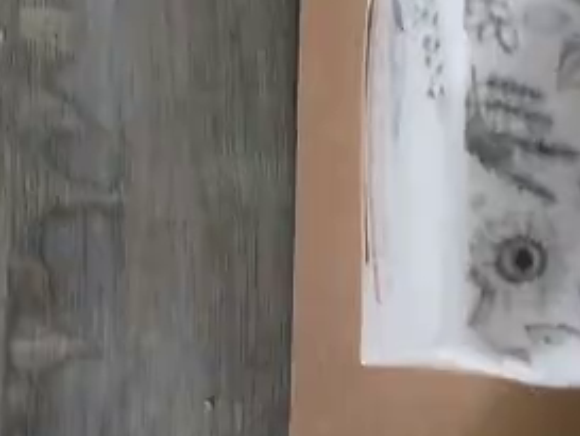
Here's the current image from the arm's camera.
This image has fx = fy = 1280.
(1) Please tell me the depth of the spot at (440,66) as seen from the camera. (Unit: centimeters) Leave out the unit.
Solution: 19.9
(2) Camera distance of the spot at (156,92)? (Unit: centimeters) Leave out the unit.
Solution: 43.5
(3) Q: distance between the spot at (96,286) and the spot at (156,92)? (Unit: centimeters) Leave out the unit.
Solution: 6.9
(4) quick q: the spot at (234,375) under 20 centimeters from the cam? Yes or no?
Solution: No
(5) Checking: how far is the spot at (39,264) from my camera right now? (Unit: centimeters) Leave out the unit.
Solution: 42.5
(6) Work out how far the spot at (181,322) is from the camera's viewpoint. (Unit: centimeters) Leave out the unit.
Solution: 42.5
